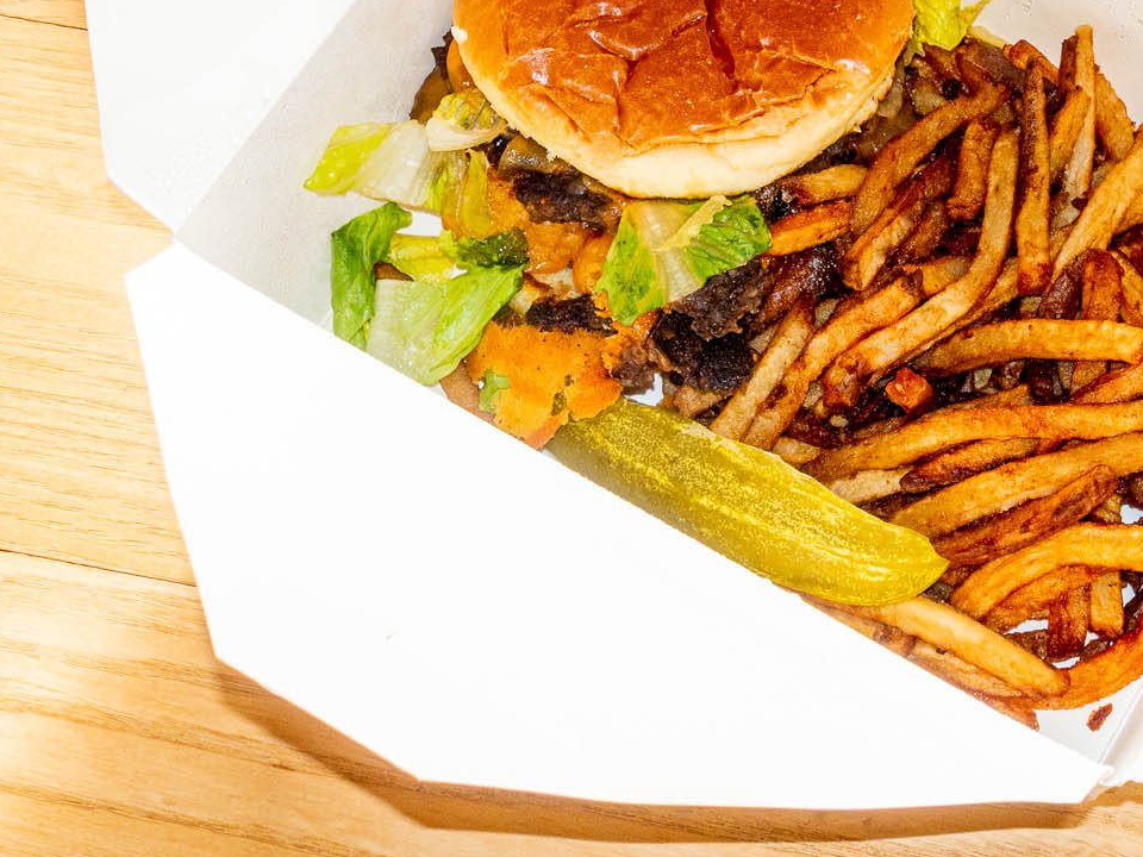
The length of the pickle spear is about 8.6cm.
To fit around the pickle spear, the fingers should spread 2.4cm.
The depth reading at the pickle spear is 57.2cm.
